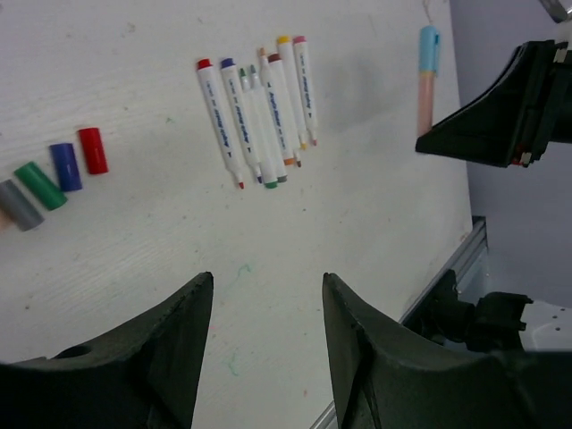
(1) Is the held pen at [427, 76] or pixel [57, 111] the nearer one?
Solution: pixel [57, 111]
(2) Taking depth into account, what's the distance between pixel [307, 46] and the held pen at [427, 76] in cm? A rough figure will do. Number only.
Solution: 13
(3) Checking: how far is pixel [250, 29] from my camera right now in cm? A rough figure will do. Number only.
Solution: 32
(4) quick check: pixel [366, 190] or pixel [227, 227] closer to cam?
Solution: pixel [227, 227]
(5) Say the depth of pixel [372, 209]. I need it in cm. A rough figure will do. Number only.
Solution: 47
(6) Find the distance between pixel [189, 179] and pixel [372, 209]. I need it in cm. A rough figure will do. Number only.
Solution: 27
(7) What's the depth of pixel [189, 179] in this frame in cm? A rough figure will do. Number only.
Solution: 29
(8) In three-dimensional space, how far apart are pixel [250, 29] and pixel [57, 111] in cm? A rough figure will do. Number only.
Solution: 18
